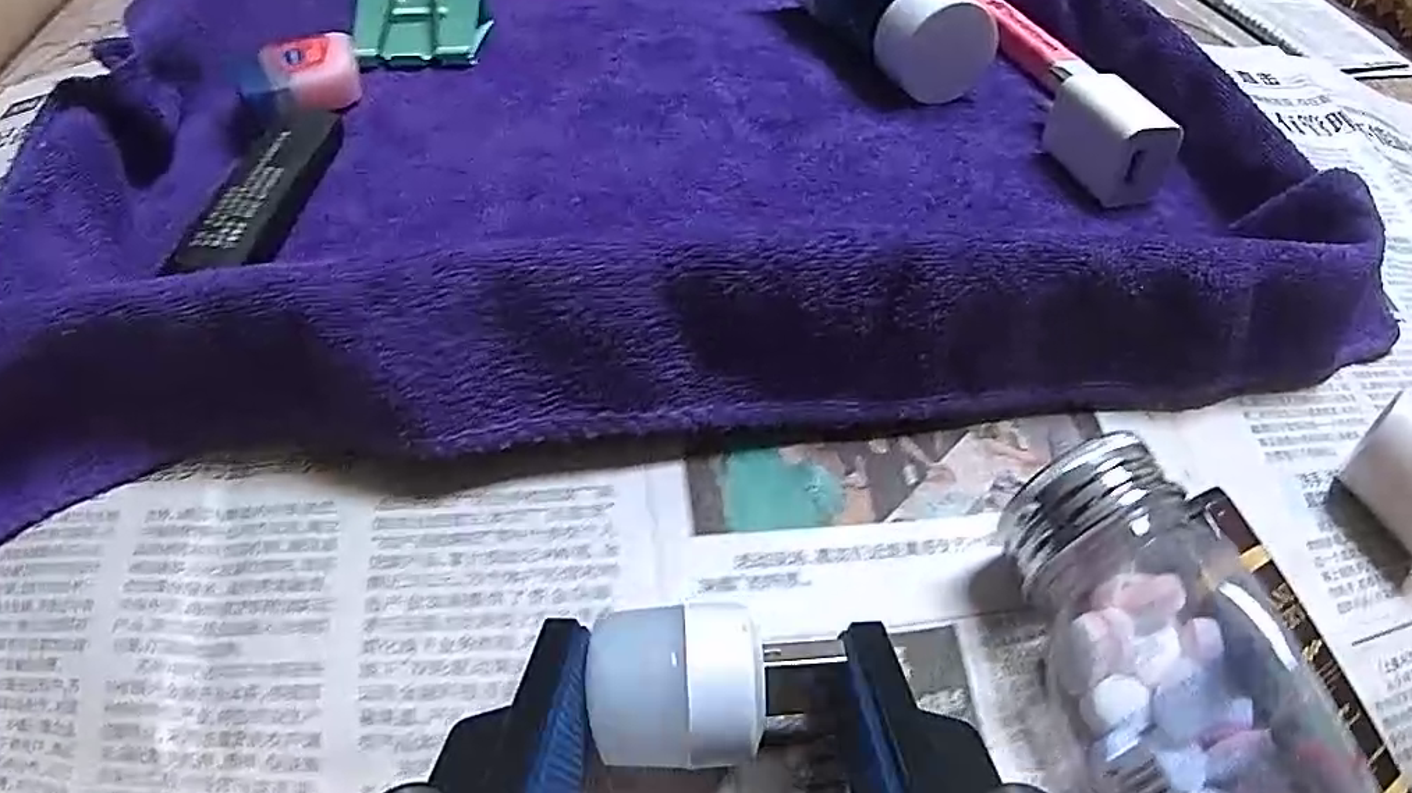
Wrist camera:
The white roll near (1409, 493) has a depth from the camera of 14cm.
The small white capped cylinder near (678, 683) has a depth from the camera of 11cm.
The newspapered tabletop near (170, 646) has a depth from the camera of 12cm.
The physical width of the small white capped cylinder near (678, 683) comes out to 2cm.
